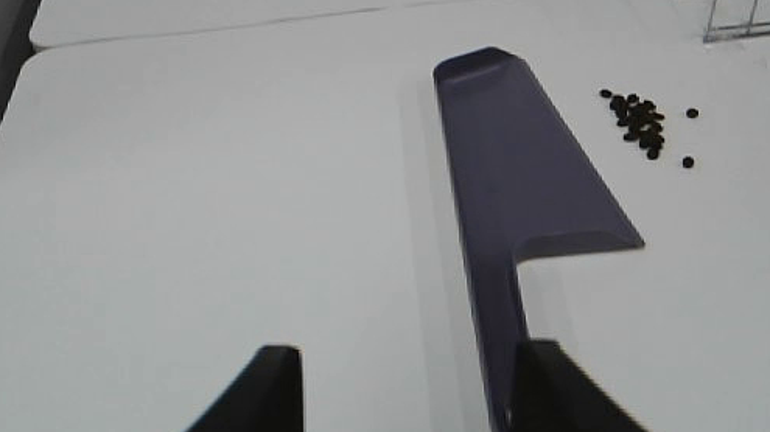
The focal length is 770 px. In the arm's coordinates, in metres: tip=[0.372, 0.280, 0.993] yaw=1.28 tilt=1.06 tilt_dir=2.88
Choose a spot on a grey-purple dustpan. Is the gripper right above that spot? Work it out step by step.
Grey-purple dustpan: at (521, 160)
Spot straight below the gripper: below the image
Error right in the image ≈ 0.063 m
Error up in the image ≈ 0.233 m
Image right, in the arm's axes = (cos(yaw), sin(yaw)) = (cos(1.28), sin(1.28)) = (0.287, 0.958)
Image up, in the arm's axes = (-sin(yaw), cos(yaw)) = (-0.958, 0.287)
Move = error right × image right + error up × image up = 0.063 × (0.287, 0.958) + 0.233 × (-0.958, 0.287) = (-0.205, 0.127) m
Goal = tip + move = (0.372, 0.280) + (-0.205, 0.127) = (0.167, 0.407) m
Distance to move = √((-0.205)² + 0.127²) = 0.241 m
Lined up (within 0.02 m)? 0.241 ≥ 0.02, so no
